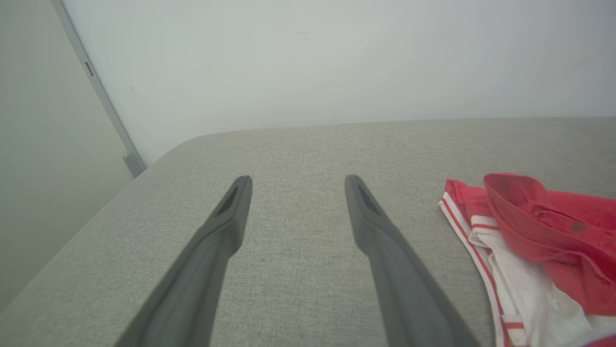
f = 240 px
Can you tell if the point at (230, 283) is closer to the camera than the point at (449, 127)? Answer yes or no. yes
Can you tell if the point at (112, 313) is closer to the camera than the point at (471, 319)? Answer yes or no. no
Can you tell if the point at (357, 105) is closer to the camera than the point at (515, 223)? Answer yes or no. no
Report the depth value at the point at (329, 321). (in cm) 17.5 centimeters
